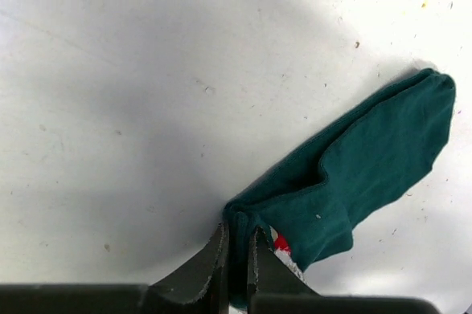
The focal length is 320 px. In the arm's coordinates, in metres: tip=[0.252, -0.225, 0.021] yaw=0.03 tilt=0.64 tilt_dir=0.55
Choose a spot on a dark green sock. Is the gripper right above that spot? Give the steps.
Dark green sock: at (361, 176)
Where the gripper would land: (230, 217)
Error right in the picture ≈ 0.084 m
Error up in the picture ≈ 0.003 m
Picture right, in the arm's axes = (cos(yaw), sin(yaw)) = (cos(0.03), sin(0.03)) = (1.000, 0.030)
Picture up, in the arm's axes = (-sin(yaw), cos(yaw)) = (-0.030, 1.000)
Move = error right × picture right + error up × picture up = 0.084 × (1.000, 0.030) + 0.003 × (-0.030, 1.000) = (0.084, 0.006) m
New position = tip + move = (0.252, -0.225) + (0.084, 0.006) = (0.336, -0.219) m
Length of the move = √(0.084² + 0.006²) = 0.084 m
Lined up (within 0.02 m)? 0.084 ≥ 0.02, so no
